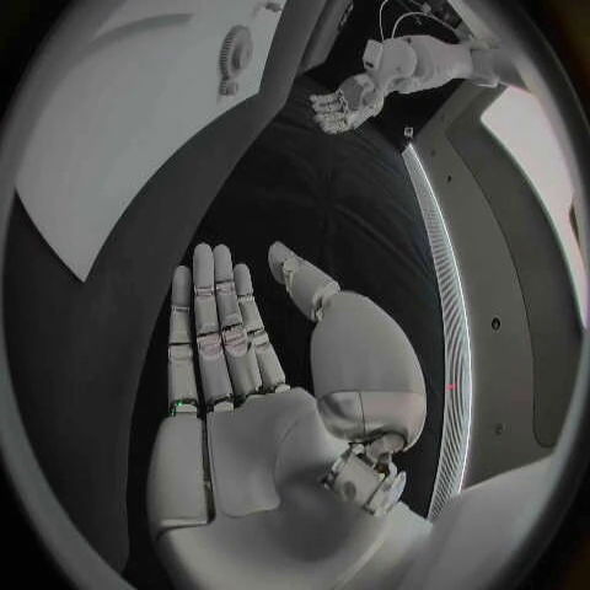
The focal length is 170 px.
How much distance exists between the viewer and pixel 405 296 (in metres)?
0.878

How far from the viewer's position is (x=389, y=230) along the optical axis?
1.027 metres

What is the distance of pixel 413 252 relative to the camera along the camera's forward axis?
3.539 ft

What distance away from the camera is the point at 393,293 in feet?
2.787

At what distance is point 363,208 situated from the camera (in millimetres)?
968

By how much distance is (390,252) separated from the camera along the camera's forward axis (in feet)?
3.123

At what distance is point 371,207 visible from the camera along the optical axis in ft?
3.320

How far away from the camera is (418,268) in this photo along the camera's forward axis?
1.041 meters

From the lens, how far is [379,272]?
2.780 ft
